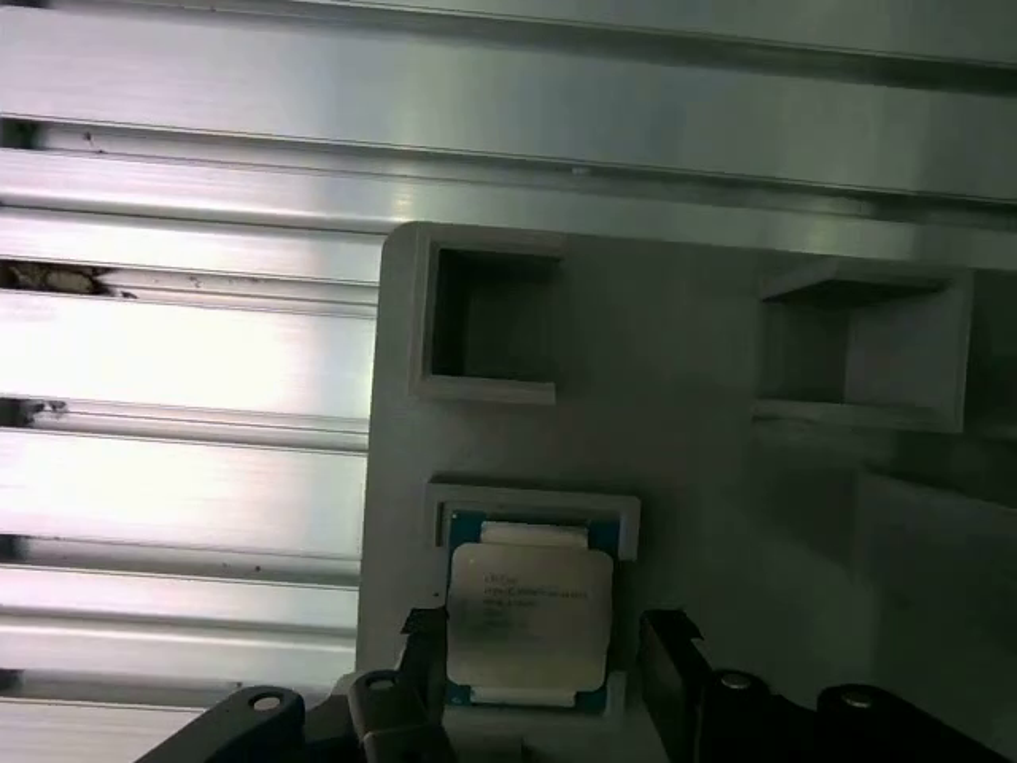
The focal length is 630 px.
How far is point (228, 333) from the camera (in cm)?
18.0
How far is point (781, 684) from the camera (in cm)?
18.2
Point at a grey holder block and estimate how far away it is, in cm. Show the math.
Pixel: (863, 337)
Opposite edges: (762, 338), (966, 351)
Apparent size = √((966 − 762)² + (351 − 338)²) = 204 px
Physical size ≈ 5.0 cm
Depth = focal length × physical size / apparent size = 630 × 5.0 / 204 = 15.4 cm
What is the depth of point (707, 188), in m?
0.183
